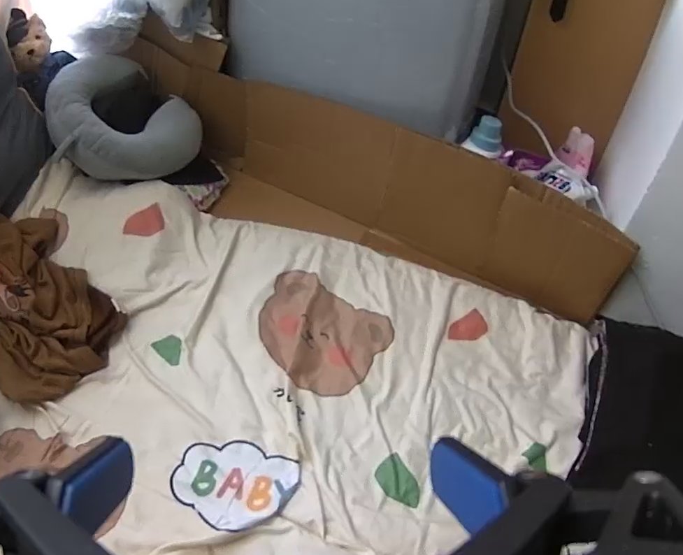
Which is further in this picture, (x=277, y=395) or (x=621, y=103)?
(x=621, y=103)

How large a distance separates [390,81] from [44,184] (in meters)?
0.625

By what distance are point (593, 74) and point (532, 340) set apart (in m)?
0.552

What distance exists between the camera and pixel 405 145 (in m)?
0.846

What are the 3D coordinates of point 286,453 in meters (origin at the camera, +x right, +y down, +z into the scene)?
(-0.066, 0.221, 0.616)

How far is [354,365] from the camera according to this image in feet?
2.397

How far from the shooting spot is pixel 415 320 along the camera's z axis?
2.660 ft

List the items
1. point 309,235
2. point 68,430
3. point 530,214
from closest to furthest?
point 68,430 → point 530,214 → point 309,235

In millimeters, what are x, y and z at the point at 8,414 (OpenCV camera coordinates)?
(-444, 178, 565)

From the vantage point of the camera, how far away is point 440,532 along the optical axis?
571 mm

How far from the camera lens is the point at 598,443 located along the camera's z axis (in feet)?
2.037

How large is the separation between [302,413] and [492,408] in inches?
11.06

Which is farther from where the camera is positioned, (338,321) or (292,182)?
(292,182)

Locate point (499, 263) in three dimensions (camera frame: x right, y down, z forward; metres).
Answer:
(0.279, -0.027, 0.880)

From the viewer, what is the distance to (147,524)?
0.515 m

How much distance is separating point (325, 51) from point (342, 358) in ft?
1.708

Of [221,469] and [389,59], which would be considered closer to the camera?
[221,469]

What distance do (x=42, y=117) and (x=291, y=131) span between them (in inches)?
18.20

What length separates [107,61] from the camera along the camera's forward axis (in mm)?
841

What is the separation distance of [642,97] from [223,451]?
3.061ft

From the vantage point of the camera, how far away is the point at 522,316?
2.752 feet

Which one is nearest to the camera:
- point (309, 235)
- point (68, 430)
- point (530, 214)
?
point (68, 430)

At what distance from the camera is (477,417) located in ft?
2.302
